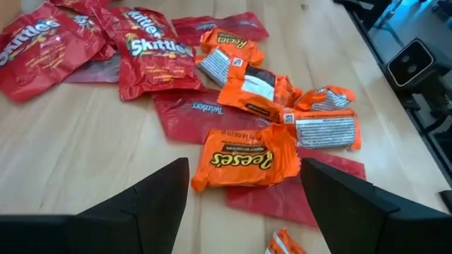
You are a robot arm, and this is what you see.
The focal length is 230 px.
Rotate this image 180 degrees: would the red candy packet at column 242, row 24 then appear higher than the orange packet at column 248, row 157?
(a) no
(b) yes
a
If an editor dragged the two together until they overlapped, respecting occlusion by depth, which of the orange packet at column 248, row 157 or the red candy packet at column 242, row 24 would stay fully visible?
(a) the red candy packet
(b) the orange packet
b
